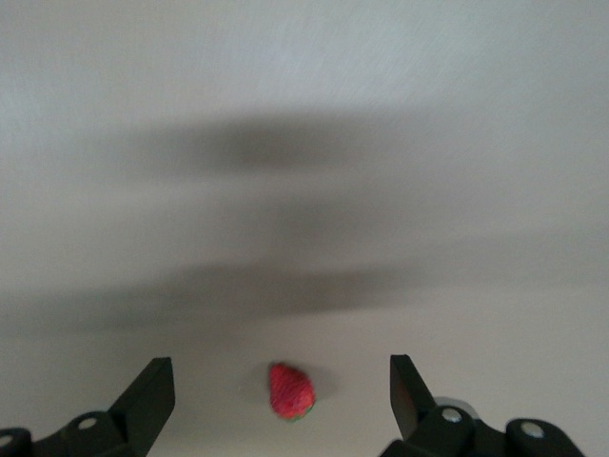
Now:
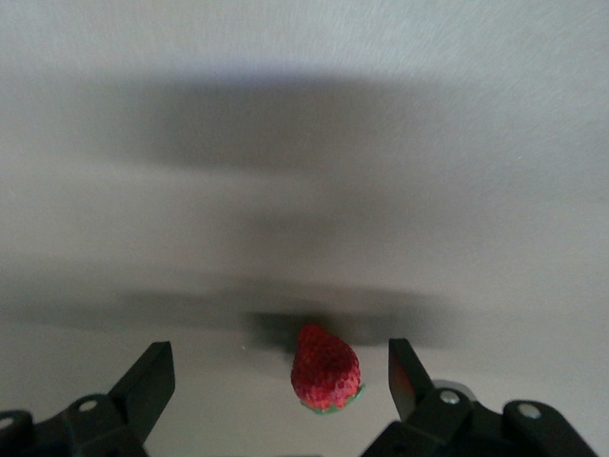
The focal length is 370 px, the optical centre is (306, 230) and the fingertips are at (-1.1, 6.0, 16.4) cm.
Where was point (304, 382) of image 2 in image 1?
[276, 401]
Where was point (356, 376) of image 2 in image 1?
[311, 394]
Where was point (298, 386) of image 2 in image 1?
[272, 403]
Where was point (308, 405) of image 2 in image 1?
[280, 416]
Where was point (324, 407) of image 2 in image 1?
[291, 417]
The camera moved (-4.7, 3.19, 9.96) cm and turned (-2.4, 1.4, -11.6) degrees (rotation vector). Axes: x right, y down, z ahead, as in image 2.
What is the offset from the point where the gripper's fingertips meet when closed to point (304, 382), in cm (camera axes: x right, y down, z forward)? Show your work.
Match in image 1: (276, 401)
Lens distortion: small
Without the rotation = (276, 401) rotated by (2.4, -1.4, 11.6) degrees = (236, 373)
Shift in x = 236 - 304 = -68 px
Pixels from centre = 236 - 306 = -70 px
Depth = (focal length · move right - pixels from centre · move ahead) / shift = (370 · (-4.7) - (-70) · 9.96) / (-68) = (-1739 - (-697.2)) / (-68) = -1041.8 / (-68) = 15.3 cm
Right of the camera = (x - centre x) · depth / focal length = (304 - 306) · 15.3 / 370 = -0.1 cm
Down from the camera = (y - centre y) · depth / focal length = (382 - 230) · 15.3 / 370 = 6.3 cm
Offset = (right, down, depth) - fingertips = (-0.1, 6.3, 15.3) - (-1.1, 6.0, 16.4) = (1.0, 0.3, -1.1) cm
Between the fingers? yes
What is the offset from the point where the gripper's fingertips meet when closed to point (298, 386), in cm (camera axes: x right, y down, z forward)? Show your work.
Match in image 1: (272, 403)
Lens distortion: small
Without the rotation = (272, 403) rotated by (2.4, -1.4, 11.6) degrees = (232, 374)
Shift in x = 232 - 298 = -66 px
Pixels from centre = 232 - 306 = -74 px
Depth = (focal length · move right - pixels from centre · move ahead) / shift = (370 · (-4.7) - (-74) · 9.96) / (-66) = (-1739 - (-737.04)) / (-66) = -1001.96 / (-66) = 15.2 cm
Right of the camera = (x - centre x) · depth / focal length = (298 - 306) · 15.2 / 370 = -0.3 cm
Down from the camera = (y - centre y) · depth / focal length = (386 - 230) · 15.2 / 370 = 6.4 cm
Offset = (right, down, depth) - fingertips = (-0.3, 6.4, 15.2) - (-1.1, 6.0, 16.4) = (0.8, 0.4, -1.2) cm
Between the fingers? yes
